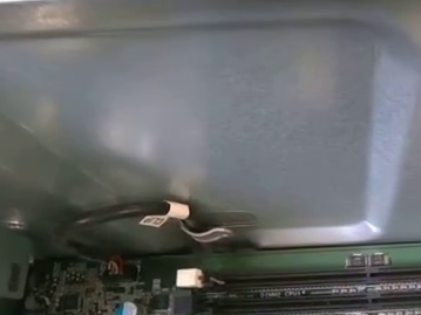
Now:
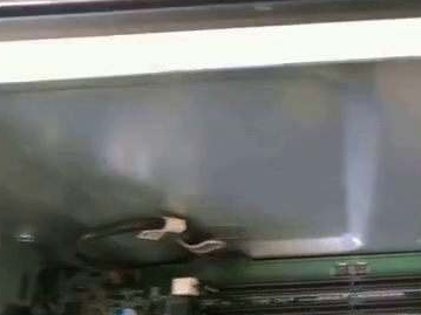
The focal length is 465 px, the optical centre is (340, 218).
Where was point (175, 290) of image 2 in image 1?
[179, 283]
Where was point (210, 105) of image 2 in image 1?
[223, 62]
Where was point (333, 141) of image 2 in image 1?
[362, 109]
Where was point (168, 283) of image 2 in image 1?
[171, 275]
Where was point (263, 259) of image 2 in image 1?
[272, 249]
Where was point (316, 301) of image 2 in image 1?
[330, 294]
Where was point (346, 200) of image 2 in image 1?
[368, 182]
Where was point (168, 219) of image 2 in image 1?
[171, 204]
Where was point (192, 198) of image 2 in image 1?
[197, 181]
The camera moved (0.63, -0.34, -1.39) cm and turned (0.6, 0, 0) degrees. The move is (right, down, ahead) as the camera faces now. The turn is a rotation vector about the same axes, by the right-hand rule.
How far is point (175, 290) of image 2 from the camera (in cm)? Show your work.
In image 1: (179, 283)
Lens distortion: small
Corrected for the turn = (179, 283) rotated by (-0.6, 0, 0) degrees = (179, 288)
Parallax in x = 179 − 175 = 4 px, too small to triangulate
Depth by eye ≈ 18.4 cm
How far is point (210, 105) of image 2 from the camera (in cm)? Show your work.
In image 1: (223, 62)
Lens distortion: small
Corrected for the turn = (223, 62) rotated by (-0.6, 0, 0) degrees = (223, 67)
Parallax in y = 67 − 105 = -38 px
Pixels from centre = 67 − 218 = -151 px
Depth = (focal length × move down − pixels from centre × move ahead) / parallax = (465 × (-0.34) − (-151) × (-1.39)) / (-38) = (-158.1 − 209.89) / (-38) = -367.99 / (-38) = 9.7 cm
